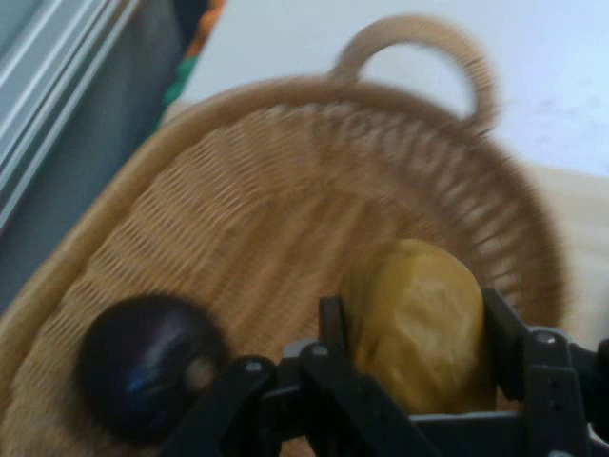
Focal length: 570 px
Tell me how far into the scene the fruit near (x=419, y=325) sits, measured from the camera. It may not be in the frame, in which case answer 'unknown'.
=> 15.4 cm.
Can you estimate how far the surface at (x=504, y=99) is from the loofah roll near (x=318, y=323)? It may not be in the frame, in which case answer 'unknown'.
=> unknown
